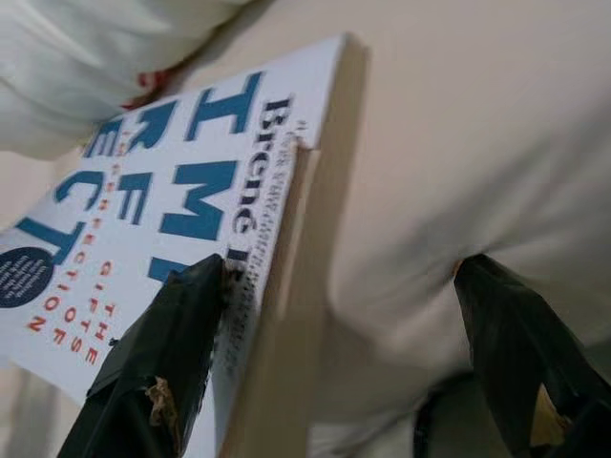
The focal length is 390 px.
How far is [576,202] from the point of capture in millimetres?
92

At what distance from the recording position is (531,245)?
0.323 feet

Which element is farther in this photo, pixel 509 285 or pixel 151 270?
pixel 151 270

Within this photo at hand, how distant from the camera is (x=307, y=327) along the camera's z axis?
10.9 centimetres

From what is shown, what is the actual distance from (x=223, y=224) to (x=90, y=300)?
0.077 metres

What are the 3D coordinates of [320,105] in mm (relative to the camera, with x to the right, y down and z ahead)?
(5, -35, 113)

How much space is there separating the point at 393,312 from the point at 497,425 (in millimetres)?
38

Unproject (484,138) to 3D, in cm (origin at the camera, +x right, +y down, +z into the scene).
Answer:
(4.2, -2.0, 9.0)

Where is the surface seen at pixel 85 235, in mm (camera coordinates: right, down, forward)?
(-103, 5, 183)

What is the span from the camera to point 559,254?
9.8 cm

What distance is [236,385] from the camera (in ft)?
0.317

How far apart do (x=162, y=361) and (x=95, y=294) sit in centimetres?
10.6

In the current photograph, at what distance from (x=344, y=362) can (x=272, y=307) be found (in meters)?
0.032

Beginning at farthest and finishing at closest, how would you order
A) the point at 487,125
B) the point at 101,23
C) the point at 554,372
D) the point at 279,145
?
the point at 101,23 > the point at 279,145 > the point at 487,125 > the point at 554,372

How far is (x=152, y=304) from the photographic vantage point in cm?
8.4

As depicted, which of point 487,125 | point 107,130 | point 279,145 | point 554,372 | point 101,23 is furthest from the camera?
point 107,130

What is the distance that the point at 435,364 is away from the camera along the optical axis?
110 mm

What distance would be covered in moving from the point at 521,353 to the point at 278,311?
0.056 m

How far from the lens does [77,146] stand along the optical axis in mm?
271

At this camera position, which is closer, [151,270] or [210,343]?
[210,343]

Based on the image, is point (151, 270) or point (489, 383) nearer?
point (489, 383)

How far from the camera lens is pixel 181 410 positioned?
7.3cm

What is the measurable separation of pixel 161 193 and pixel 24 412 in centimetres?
19.4
